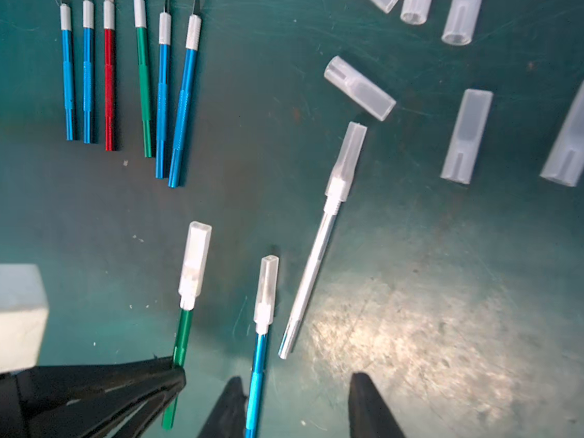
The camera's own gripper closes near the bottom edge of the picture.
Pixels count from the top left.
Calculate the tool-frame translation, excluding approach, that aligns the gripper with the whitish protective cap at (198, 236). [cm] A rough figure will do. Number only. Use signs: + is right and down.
-6, 3
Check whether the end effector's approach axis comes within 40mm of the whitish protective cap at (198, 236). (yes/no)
no
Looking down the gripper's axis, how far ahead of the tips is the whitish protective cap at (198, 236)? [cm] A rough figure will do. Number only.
14
